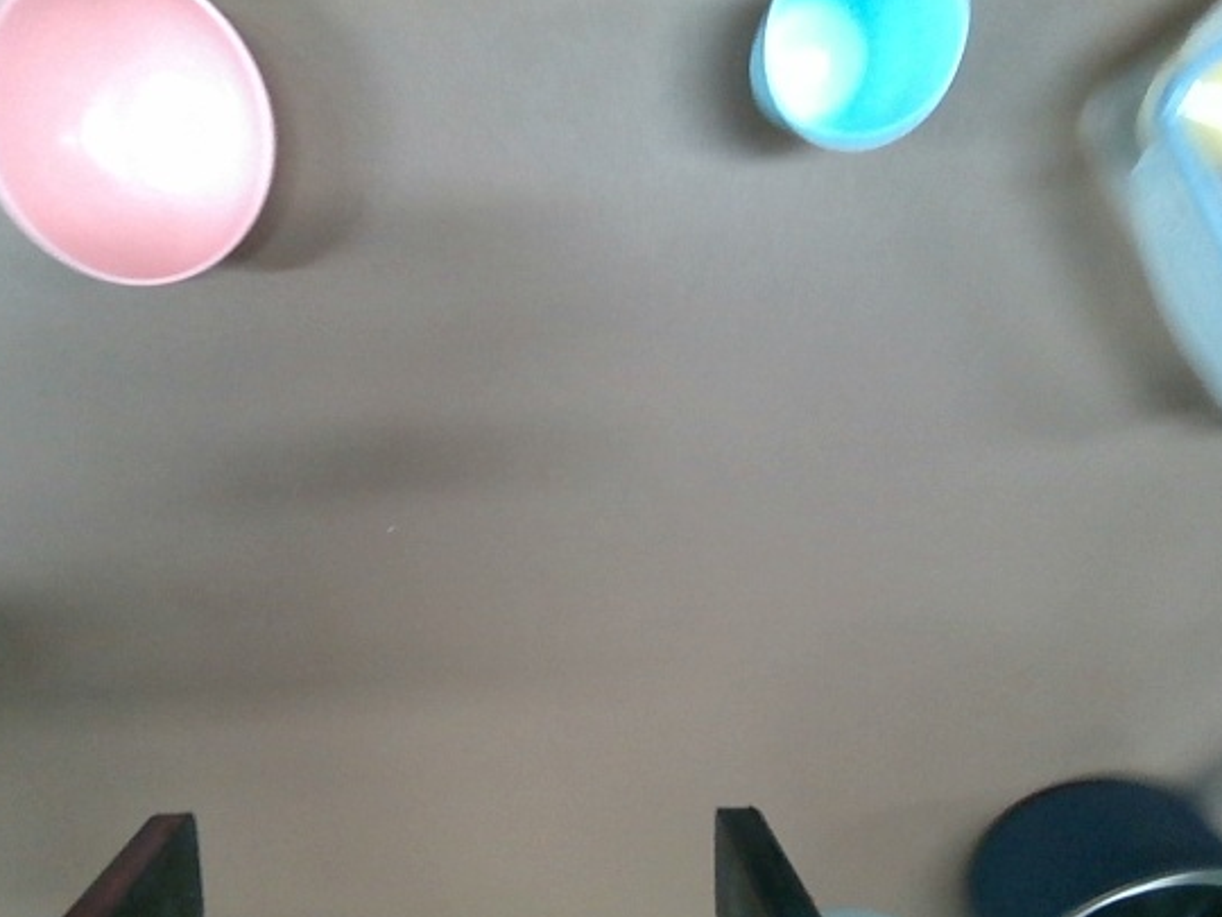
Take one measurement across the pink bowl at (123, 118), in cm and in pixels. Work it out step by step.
Physical size ≈ 13.7 cm
Edges: (15, 224), (223, 16)
Size in pixels = √((223 − 15)² + (224 − 16)²) = 294 px
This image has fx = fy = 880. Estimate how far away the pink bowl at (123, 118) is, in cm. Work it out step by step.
Distance from the camera = focal length × physical size / size in pixels = 880 × 13.7 / 294 = 41.0 cm
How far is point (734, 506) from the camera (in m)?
0.49
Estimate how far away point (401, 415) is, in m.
0.48
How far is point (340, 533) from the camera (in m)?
0.51
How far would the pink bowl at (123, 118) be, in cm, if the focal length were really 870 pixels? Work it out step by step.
Distance from the camera = focal length × physical size / size in pixels = 870 × 13.7 / 294 = 40.5 cm
